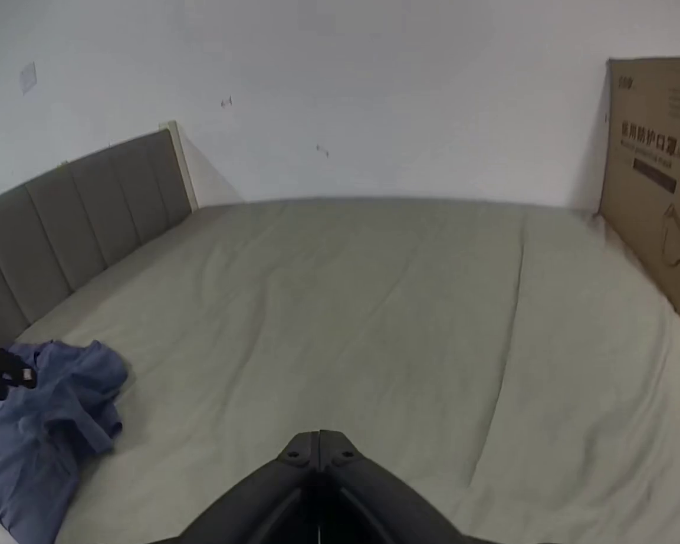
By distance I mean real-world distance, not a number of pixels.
- How far is it from point (88, 133) over to point (152, 372)?
- approximately 1527mm
- At what distance from the camera does point (555, 379) appear?
- approximately 374mm
- If I'm looking through this camera, how far away is point (378, 161)?
- approximately 1052mm
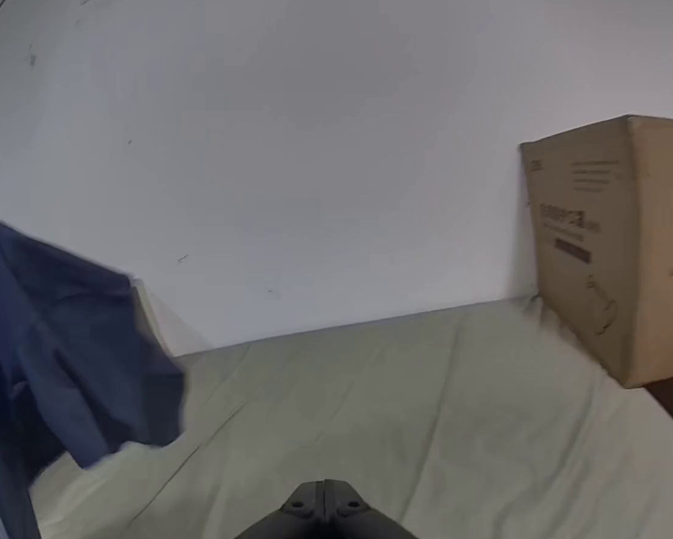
- How far is it from point (470, 475) over to point (209, 373)?
- approximately 916mm
- At what distance from the camera does point (209, 373) appear?
- approximately 1076mm
- If I'm looking through this camera, how far away is point (348, 100)?
- approximately 1053mm
